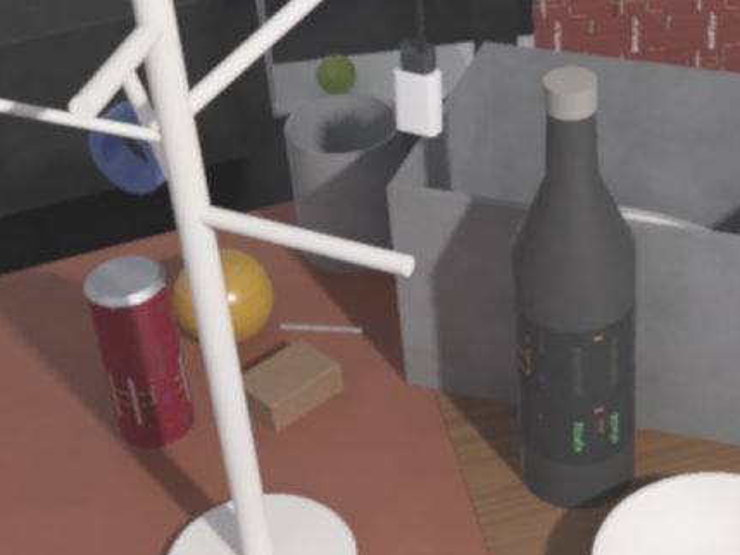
Operator: What's the camera depth reading for the box at (290, 385)? Round it. Reply in plain English.
Robot: About 115 centimetres from the camera.
Operator: Tell me the distance from the viewpoint to the can at (140, 352). Round it. Reply in plain English.
Robot: It's about 109 centimetres away.
Operator: Does the camera see the spot at pixel (633, 209) from a shorter distance than the plug at (418, 90)?
Robot: no
